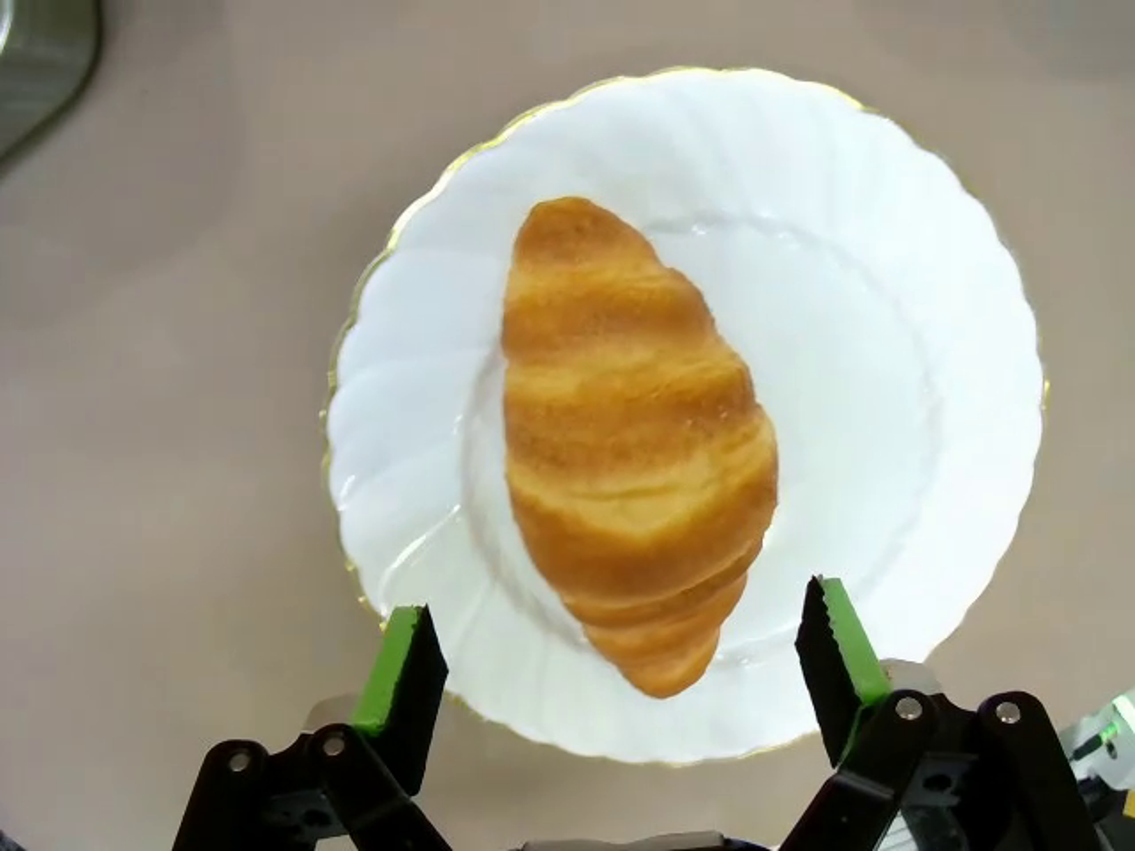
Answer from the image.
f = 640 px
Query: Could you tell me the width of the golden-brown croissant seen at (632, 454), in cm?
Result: 6.7 cm.
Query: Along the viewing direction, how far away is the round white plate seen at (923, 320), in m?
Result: 0.164 m.
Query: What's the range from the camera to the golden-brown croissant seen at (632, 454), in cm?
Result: 13.9 cm.
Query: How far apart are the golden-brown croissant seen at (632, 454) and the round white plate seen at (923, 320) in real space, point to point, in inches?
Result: 3.9 in.
